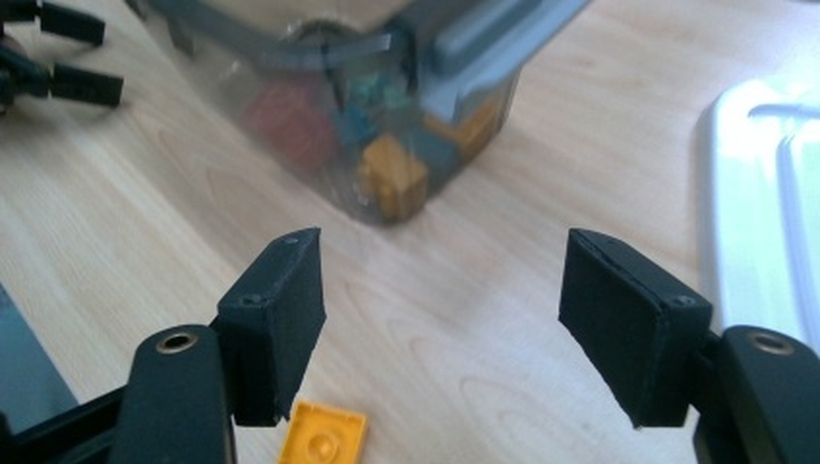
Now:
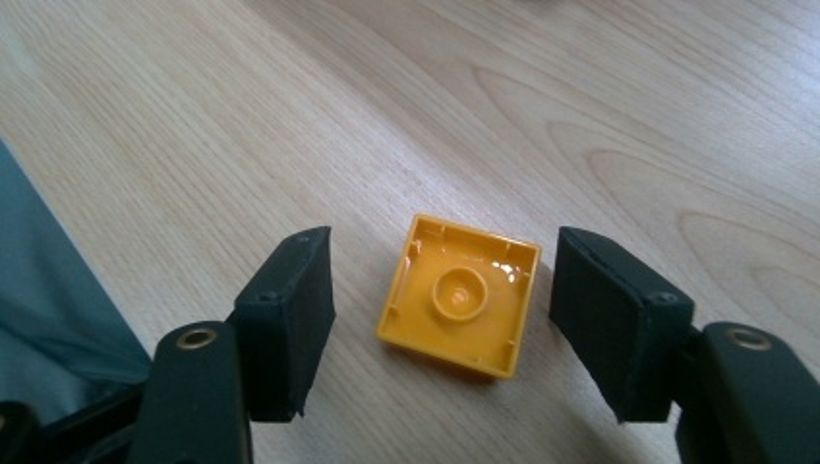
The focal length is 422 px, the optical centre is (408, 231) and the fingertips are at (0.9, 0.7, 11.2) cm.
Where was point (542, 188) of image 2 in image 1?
[382, 366]
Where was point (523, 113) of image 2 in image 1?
[374, 314]
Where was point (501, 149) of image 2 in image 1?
[359, 341]
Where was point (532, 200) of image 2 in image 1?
[375, 375]
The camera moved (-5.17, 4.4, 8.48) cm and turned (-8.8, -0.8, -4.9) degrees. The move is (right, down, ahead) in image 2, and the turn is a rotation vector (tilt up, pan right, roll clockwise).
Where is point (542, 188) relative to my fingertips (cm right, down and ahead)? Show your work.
Same point in image 1: (382, 366)
Lens distortion: small
Corrected for the turn = (382, 366) rotated by (8.8, 0.8, 4.9) degrees = (380, 295)
Disparity in x = 380 - 542 = -162 px
Pixels from centre = 380 - 408 = -28 px
Depth = (focal length * move right - pixels from centre * move ahead) / disparity = (422 * (-5.17) - (-28) * 8.48) / (-162) = (-2181.74 - (-237.44)) / (-162) = -1944.3 / (-162) = 12.0 cm
Right of the camera = (x - centre x) * depth / focal length = (542 - 408) * 12.0 / 422 = 3.8 cm
Down from the camera = (y - centre y) * depth / focal length = (188 - 231) * 12.0 / 422 = -1.2 cm
From the fingertips = (right, down, depth) - fingertips = (3.8, -1.2, 12.0) - (0.9, 0.7, 11.2) = (2.9, -1.9, 0.8) cm
Between the fingers? maybe
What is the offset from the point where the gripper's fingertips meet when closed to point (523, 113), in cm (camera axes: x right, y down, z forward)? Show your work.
Same point in image 1: (374, 314)
Lens distortion: small
Corrected for the turn = (374, 314) rotated by (8.8, 0.8, 4.9) degrees = (376, 245)
Disparity in x = 376 - 523 = -147 px
Pixels from centre = 376 - 408 = -32 px
Depth = (focal length * move right - pixels from centre * move ahead) / disparity = (422 * (-5.17) - (-32) * 8.48) / (-147) = (-2181.74 - (-271.36)) / (-147) = -1910.38 / (-147) = 13.0 cm
Right of the camera = (x - centre x) * depth / focal length = (523 - 408) * 13.0 / 422 = 3.5 cm
Down from the camera = (y - centre y) * depth / focal length = (113 - 231) * 13.0 / 422 = -3.6 cm
From the fingertips = (right, down, depth) - fingertips = (3.5, -3.6, 13.0) - (0.9, 0.7, 11.2) = (2.6, -4.3, 1.8) cm
Between the fingers? no
